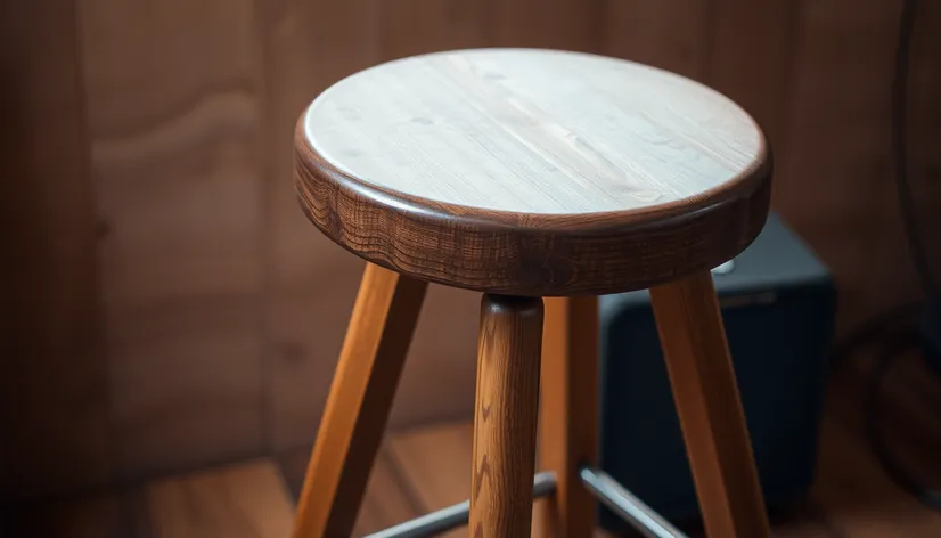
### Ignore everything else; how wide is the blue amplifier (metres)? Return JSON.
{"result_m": 0.29}

